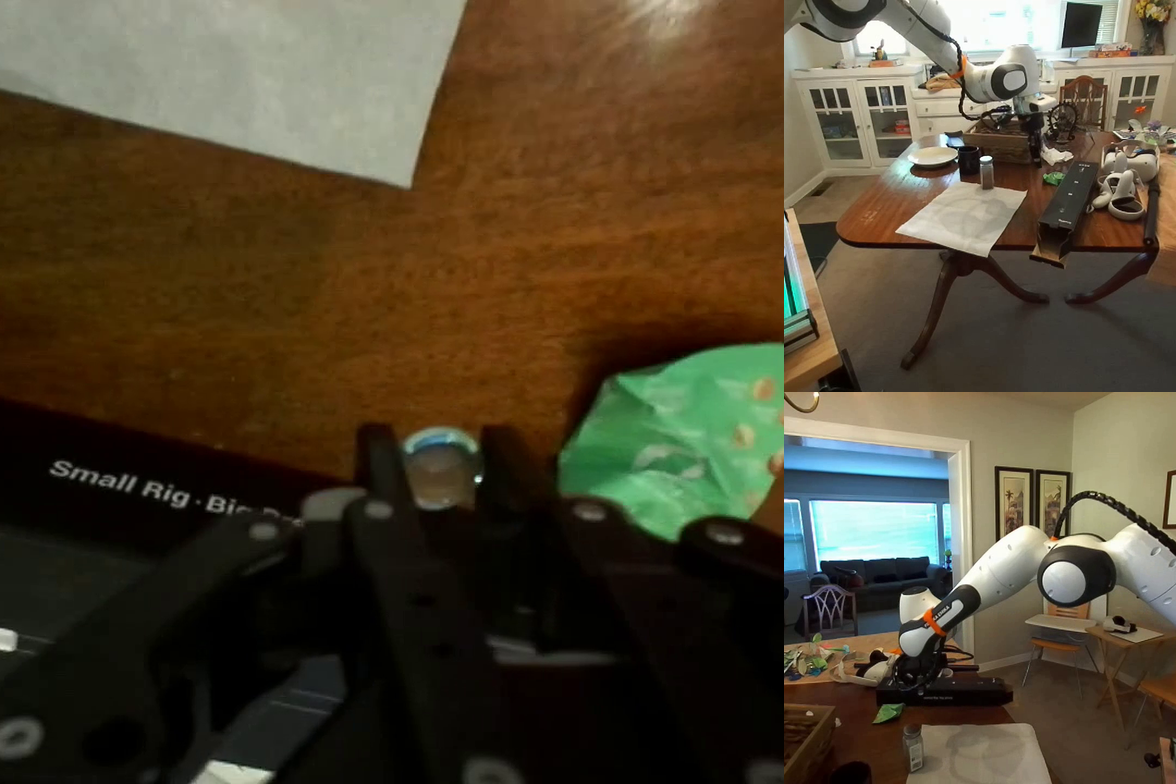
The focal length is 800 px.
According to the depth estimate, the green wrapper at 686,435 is 0.266 metres from the camera.
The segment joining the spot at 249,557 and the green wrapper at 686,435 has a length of 0.191 metres.
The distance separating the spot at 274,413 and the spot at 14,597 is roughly 0.102 metres.
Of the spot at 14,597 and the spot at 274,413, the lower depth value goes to the spot at 14,597.
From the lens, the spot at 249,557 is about 0.111 metres away.
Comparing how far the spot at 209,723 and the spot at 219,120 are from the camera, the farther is the spot at 219,120.
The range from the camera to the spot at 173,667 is 0.092 metres.
